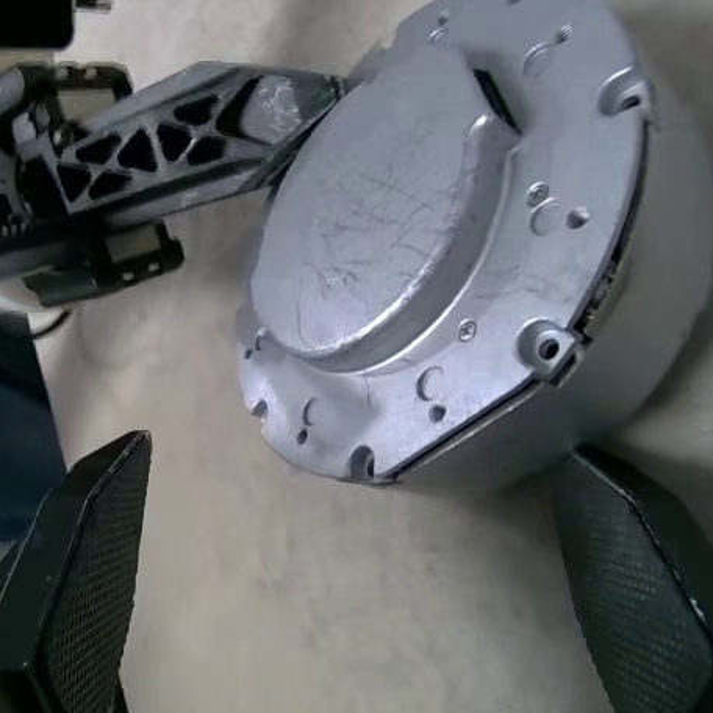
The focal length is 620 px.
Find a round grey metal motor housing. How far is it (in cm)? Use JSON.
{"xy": [482, 277], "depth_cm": 8.4}
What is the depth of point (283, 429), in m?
0.111
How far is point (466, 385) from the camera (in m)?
0.081
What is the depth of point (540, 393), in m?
0.076
